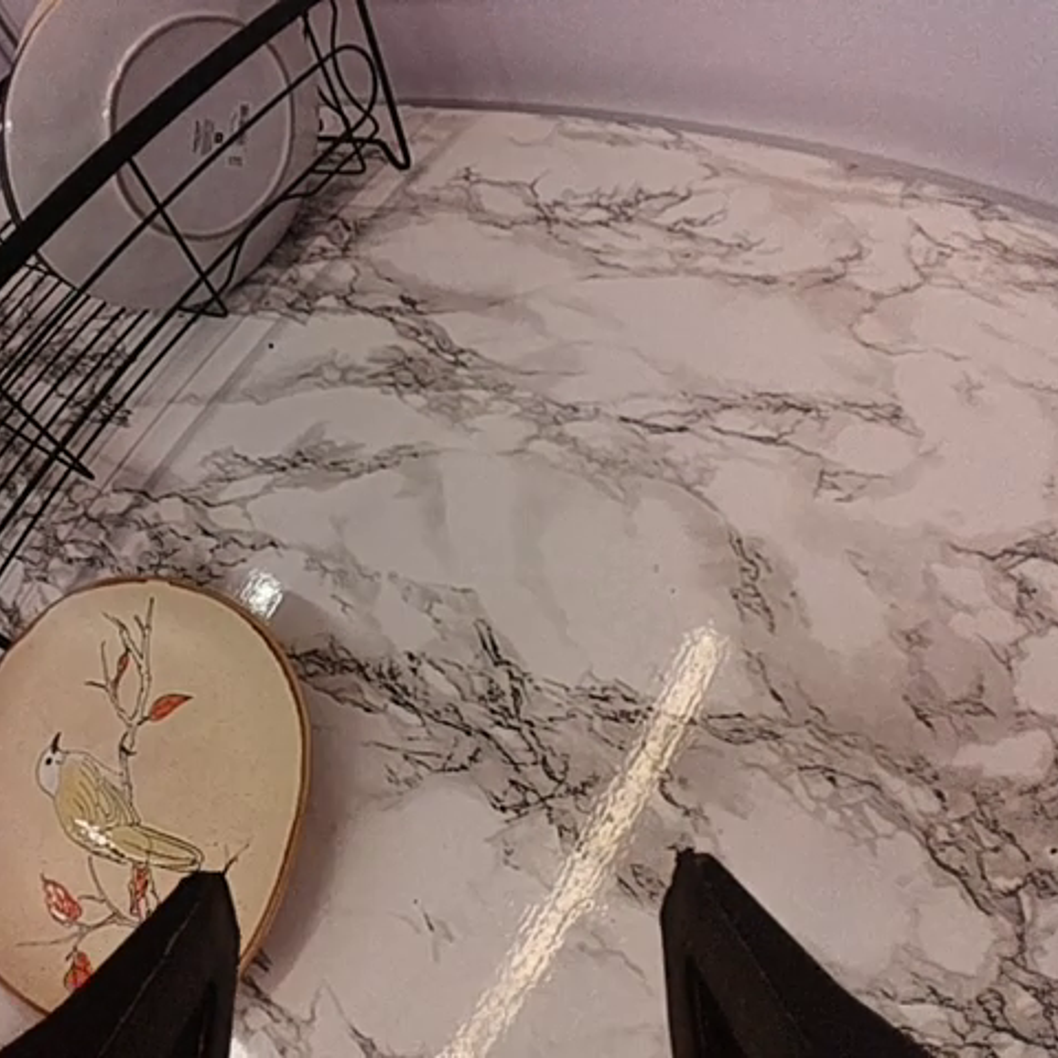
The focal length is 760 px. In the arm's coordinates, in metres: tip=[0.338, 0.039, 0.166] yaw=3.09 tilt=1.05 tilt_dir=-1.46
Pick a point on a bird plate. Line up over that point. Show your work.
Bird plate: pixel (131, 750)
Where the gripper would land: (575, 929)
Offset right in the picture ≈ -0.179 m
Offset up in the picture ≈ 0.072 m
Picture right, in the arm's axes = (cos(yaw), sin(yaw)) = (cos(3.09), sin(3.09)) = (-0.999, 0.052)
Picture up, in the arm's axes = (-sin(yaw), cos(yaw)) = (-0.052, -0.999)
Move = offset right · picture right + offset up · picture up = -0.179 · (-0.999, 0.052) + 0.072 · (-0.052, -0.999) = (0.175, -0.081) m
Target = tip + move = (0.338, 0.039) + (0.175, -0.081) = (0.513, -0.042) m
Distance to move = √(0.175² + (-0.081)²) = 0.193 m
Lined up before the move (within 0.02 m)? 0.193 ≥ 0.02, so no
